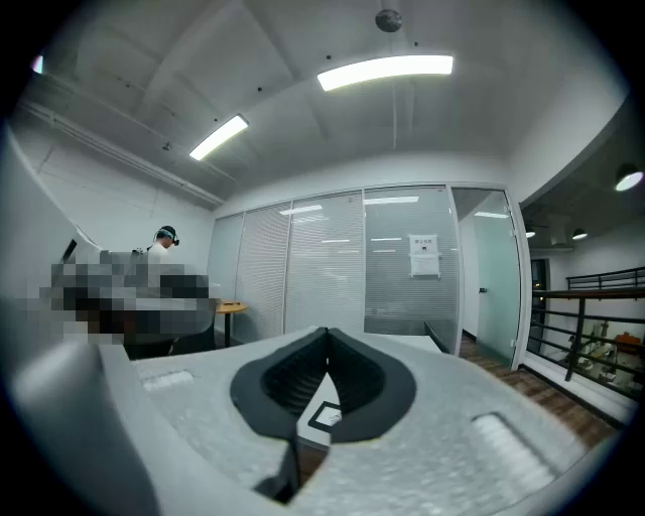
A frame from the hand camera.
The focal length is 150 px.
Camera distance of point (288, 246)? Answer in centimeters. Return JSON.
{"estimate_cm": 221.9}

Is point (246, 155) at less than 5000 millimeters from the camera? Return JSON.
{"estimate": true}

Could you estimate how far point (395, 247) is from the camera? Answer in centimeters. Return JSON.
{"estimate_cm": 171.2}

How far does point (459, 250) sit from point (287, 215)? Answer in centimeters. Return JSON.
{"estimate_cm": 238.1}

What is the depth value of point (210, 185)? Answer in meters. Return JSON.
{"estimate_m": 3.120}

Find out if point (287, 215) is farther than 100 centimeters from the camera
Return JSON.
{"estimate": true}

